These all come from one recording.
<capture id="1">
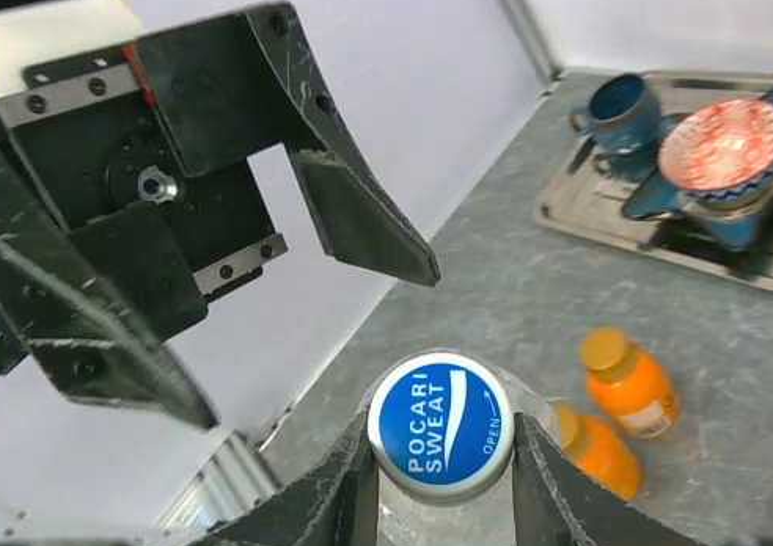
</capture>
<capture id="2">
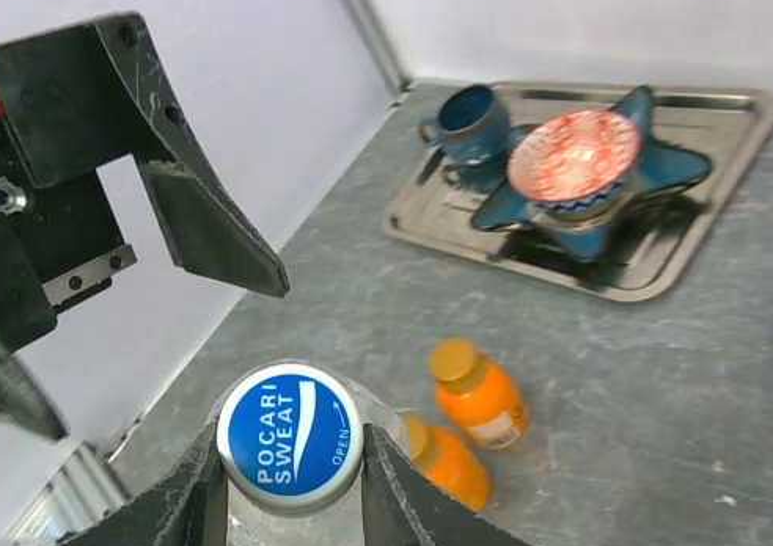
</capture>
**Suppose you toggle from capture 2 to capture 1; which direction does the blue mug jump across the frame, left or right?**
right

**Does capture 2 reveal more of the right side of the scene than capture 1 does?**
yes

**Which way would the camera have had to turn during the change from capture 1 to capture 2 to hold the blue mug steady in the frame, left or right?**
left

